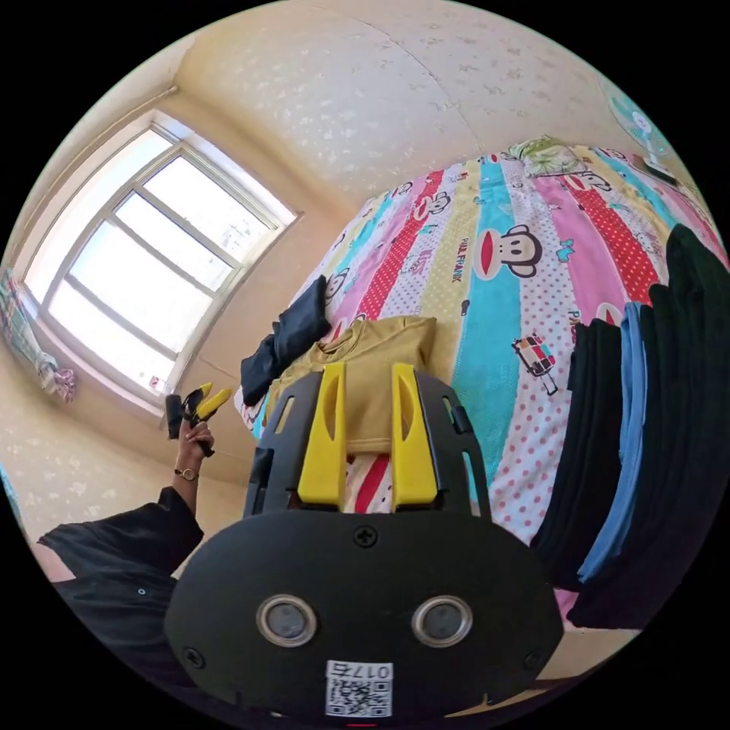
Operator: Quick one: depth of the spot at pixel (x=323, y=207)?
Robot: approximately 162.9 centimetres
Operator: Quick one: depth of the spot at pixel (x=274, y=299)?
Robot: approximately 152.7 centimetres
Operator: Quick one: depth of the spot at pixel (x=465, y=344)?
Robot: approximately 38.4 centimetres
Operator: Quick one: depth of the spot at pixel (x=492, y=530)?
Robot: approximately 4.3 centimetres
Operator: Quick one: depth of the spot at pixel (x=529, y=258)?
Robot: approximately 36.9 centimetres
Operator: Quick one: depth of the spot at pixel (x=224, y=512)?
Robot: approximately 107.6 centimetres
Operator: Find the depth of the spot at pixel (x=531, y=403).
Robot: approximately 26.8 centimetres
